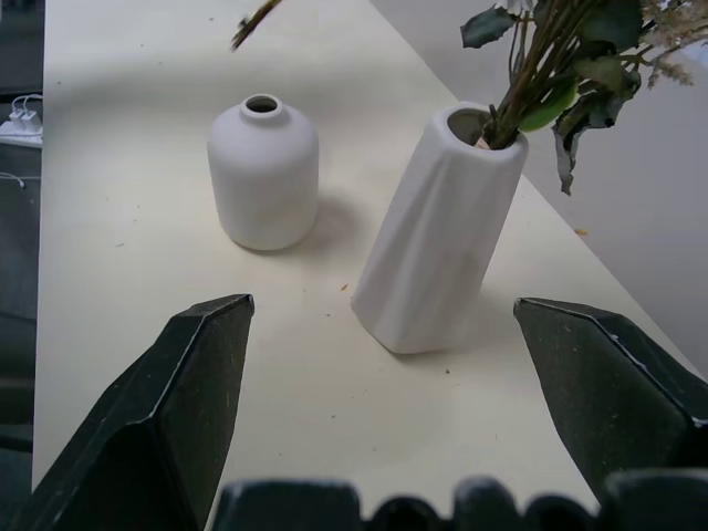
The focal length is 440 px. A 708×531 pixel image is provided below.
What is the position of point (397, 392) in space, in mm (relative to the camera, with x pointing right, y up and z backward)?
(30, -77, -262)

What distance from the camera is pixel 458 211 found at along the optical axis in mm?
194

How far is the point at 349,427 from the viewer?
0.24 metres

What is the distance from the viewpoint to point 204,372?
0.234ft

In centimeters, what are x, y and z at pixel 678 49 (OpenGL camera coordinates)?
(10.2, 6.7, -13.5)

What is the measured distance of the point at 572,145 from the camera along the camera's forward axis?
5.42 inches

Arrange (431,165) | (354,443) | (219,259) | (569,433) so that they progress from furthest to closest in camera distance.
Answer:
(219,259) > (354,443) > (431,165) > (569,433)

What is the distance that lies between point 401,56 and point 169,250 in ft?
1.23

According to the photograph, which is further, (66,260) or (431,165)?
(66,260)

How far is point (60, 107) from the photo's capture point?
1.256 ft

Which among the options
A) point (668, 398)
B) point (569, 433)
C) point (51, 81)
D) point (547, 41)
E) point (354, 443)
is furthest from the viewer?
point (51, 81)

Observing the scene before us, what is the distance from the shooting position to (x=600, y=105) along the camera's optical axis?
0.14 metres

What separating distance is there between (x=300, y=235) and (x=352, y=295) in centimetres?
6.1

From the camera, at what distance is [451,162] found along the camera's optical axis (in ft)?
0.60

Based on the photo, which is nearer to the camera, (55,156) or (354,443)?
(354,443)

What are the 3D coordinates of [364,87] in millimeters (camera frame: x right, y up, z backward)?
(17, 188, -466)

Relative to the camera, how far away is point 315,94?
1.456 ft

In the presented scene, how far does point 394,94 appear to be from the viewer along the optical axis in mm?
467

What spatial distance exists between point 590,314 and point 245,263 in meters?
0.26

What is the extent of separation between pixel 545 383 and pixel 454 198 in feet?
0.37

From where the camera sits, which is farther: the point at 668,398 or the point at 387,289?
the point at 387,289

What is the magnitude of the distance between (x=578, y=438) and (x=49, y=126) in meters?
0.44
